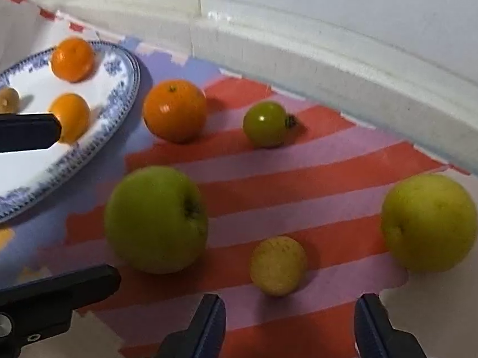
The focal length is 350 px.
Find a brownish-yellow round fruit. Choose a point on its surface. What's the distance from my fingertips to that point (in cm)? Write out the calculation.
Where the fingertips would meet: pixel (292, 304), depth ≈ 12.9 cm
Brownish-yellow round fruit: pixel (279, 258), depth ≈ 15.1 cm
Ahead = object depth - fingertip depth = 15.1 - 12.9 = 2.2 cm
Right of the fingertips ≈ -0.5 cm
Down from the fingertips ≈ -1.5 cm
Straight-line distance = √(ahead² + right² + down²) = √(2.2² + (-0.5)² + (-1.5)²) = 2.7 cm
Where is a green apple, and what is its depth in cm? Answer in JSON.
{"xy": [155, 215], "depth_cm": 13.5}
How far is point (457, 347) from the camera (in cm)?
14.9
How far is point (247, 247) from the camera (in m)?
0.176
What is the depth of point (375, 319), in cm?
9.7
